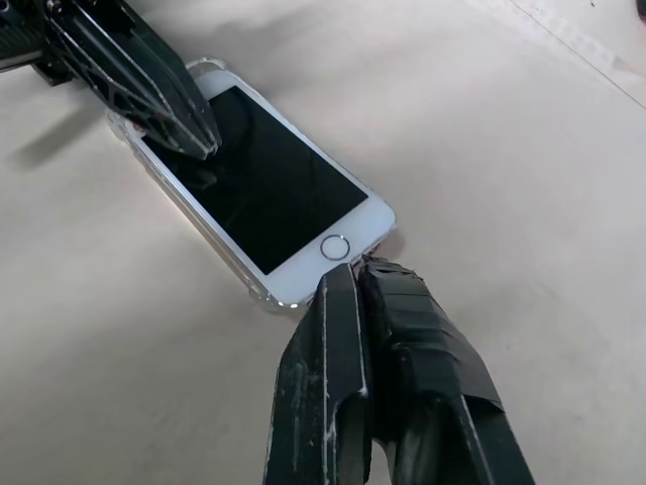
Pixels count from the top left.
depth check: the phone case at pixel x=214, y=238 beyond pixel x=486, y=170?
no

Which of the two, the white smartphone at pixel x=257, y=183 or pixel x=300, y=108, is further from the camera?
pixel x=300, y=108

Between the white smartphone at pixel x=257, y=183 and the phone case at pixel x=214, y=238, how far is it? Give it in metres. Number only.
0.03

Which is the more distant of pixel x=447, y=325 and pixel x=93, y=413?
pixel x=93, y=413

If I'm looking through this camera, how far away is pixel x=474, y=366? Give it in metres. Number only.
0.06

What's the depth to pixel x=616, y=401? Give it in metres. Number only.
0.13

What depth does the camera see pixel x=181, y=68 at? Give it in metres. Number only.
0.15

